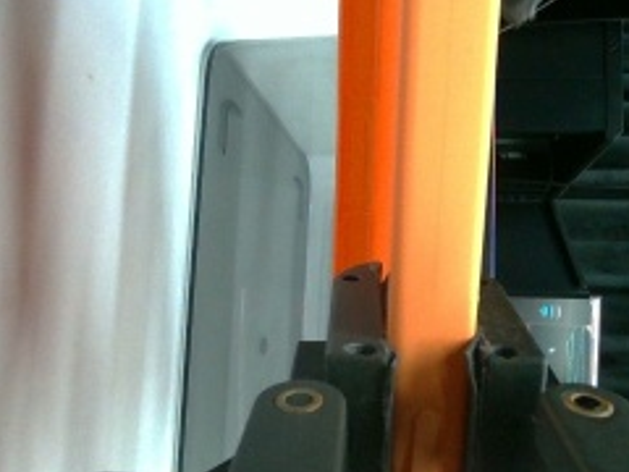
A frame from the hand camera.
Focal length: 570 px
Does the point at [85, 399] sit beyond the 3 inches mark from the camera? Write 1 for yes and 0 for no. 1
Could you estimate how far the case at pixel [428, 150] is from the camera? approx. 2.8 inches
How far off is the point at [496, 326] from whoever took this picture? approx. 3.1 inches
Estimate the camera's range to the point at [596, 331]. approx. 59.8 inches
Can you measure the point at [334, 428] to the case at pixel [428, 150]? approx. 1.4 inches
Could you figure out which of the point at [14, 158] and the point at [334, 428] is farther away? the point at [14, 158]
